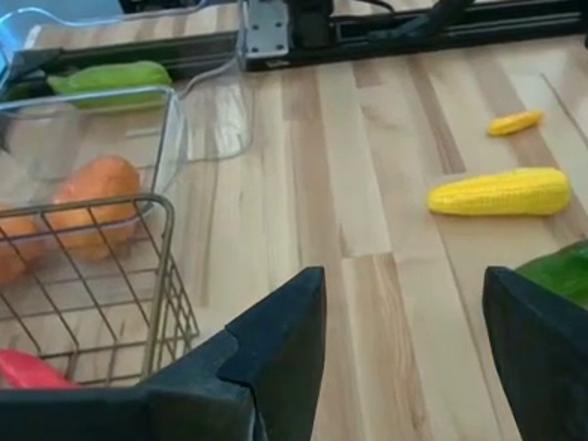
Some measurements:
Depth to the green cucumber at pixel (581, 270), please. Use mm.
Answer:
330 mm.
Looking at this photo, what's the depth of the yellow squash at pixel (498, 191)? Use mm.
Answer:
394 mm.
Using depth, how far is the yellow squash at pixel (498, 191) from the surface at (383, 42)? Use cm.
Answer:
28.7 cm.
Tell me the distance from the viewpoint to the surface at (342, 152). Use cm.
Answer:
49.6 cm.
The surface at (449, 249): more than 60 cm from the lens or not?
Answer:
No.
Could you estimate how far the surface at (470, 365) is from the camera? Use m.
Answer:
0.335 m.
